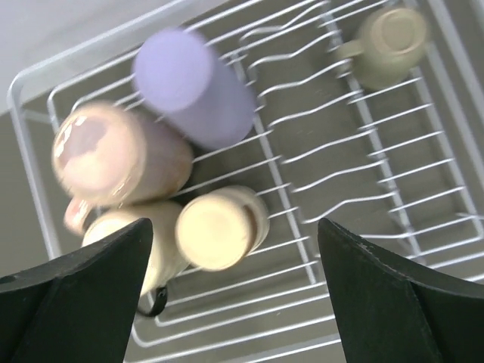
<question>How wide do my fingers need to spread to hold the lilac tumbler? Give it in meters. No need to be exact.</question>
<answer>0.06 metres</answer>
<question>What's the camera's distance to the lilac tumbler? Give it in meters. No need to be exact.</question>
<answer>0.21 metres</answer>
